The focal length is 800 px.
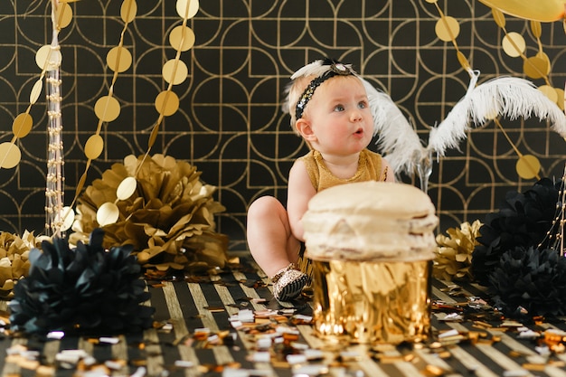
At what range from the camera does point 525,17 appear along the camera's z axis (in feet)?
4.90

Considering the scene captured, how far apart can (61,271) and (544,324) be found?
2.75 feet

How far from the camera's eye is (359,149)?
163 cm

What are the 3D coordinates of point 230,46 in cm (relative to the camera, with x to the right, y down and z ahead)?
(-14, -37, 208)

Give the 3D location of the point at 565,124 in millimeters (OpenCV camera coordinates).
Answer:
(606, -138, 1722)

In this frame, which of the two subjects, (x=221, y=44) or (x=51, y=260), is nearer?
(x=51, y=260)

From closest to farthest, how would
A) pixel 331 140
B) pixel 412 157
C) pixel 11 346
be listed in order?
pixel 11 346
pixel 331 140
pixel 412 157

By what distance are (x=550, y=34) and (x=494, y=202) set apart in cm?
48

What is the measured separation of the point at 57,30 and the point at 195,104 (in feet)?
1.84

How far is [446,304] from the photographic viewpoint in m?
1.56

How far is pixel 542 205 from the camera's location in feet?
5.47

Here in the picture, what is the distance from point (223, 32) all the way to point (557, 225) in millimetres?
959

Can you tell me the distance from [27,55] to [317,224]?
42.8 inches

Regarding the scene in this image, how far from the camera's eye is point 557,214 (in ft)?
5.40

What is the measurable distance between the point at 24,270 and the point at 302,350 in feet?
2.16

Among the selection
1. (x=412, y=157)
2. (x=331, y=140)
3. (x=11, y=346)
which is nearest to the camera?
(x=11, y=346)

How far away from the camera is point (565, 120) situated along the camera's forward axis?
1724mm

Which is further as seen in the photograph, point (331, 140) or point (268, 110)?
point (268, 110)

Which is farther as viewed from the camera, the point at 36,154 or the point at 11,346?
the point at 36,154

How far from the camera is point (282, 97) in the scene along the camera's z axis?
2.12 meters

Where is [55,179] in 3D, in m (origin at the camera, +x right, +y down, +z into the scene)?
(-0.45, -0.02, 1.58)

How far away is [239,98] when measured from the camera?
2105 mm

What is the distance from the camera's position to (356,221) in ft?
4.05
